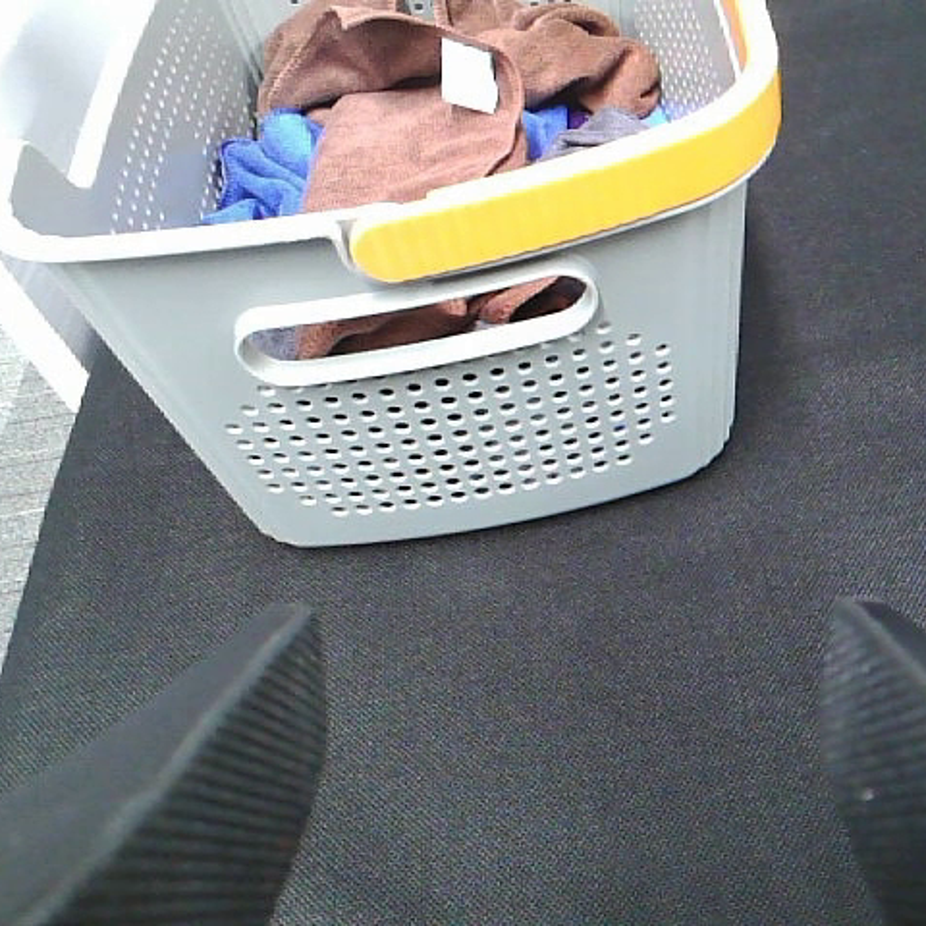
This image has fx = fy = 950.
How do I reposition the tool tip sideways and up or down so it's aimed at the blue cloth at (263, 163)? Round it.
15cm to the left and 2cm up should do it.

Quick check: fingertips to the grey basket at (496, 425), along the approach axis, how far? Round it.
About 25cm, forward only.

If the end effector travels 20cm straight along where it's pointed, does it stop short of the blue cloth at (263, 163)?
Yes.

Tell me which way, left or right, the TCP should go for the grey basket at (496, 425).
Pretty sure it's left.

